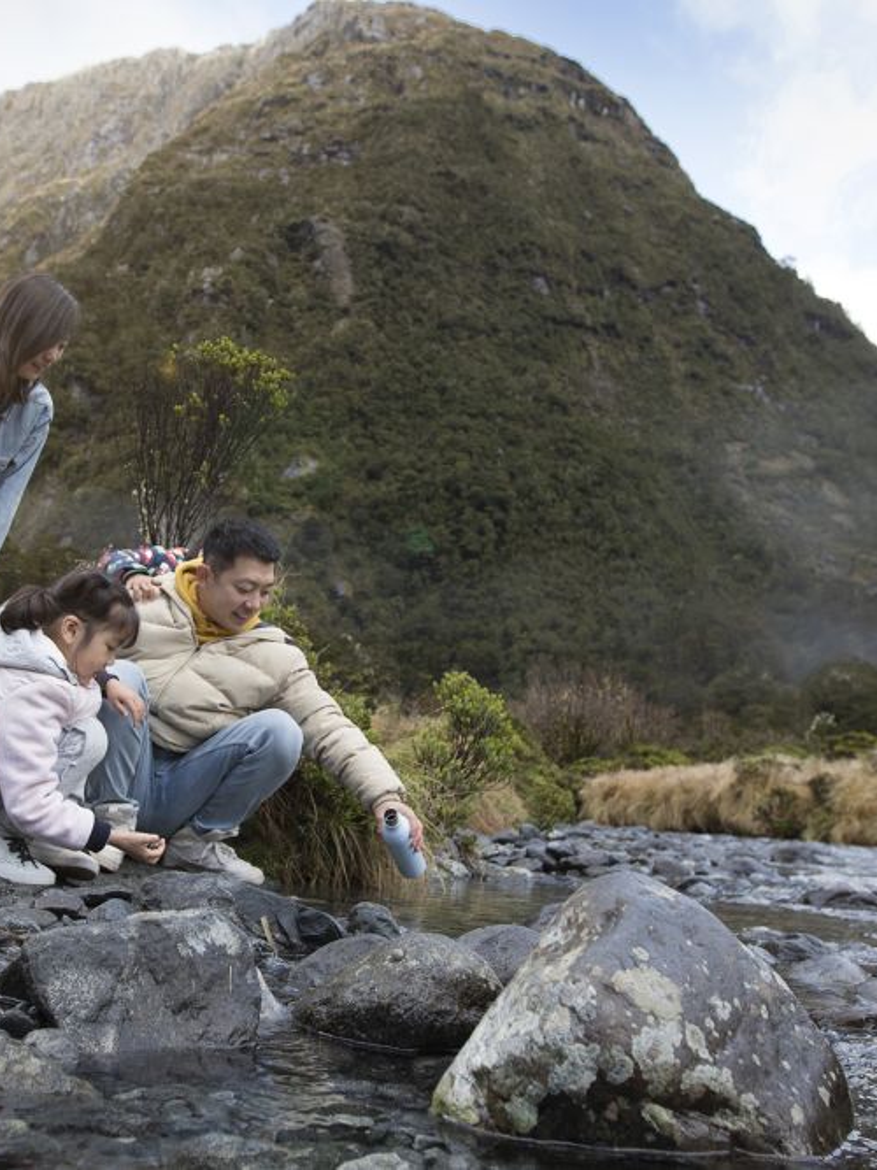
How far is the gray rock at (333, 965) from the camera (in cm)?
325.2
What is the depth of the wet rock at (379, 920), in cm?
418.8
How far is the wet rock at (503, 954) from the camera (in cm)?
339.3
